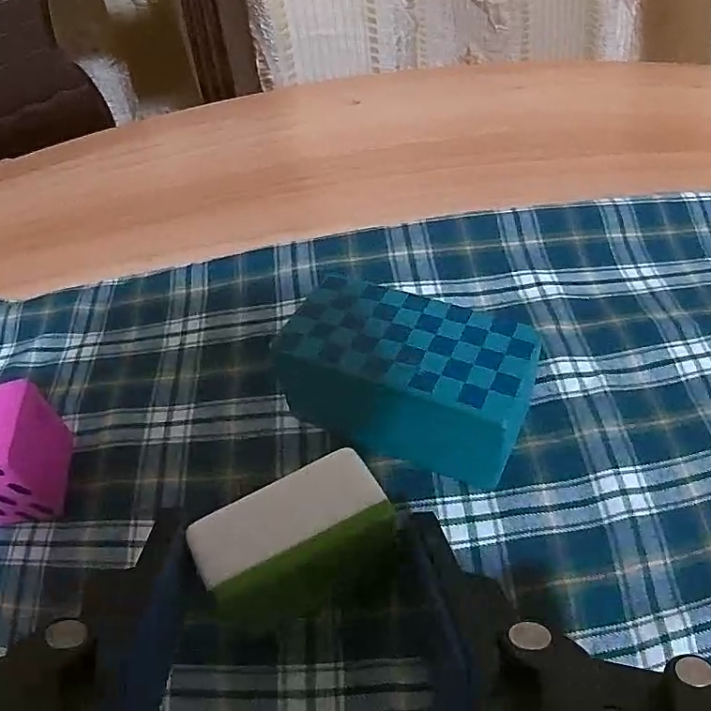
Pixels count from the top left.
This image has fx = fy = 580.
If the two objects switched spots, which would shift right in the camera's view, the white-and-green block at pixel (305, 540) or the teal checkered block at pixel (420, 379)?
the white-and-green block
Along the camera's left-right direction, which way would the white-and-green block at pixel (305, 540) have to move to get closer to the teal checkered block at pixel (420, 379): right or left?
right
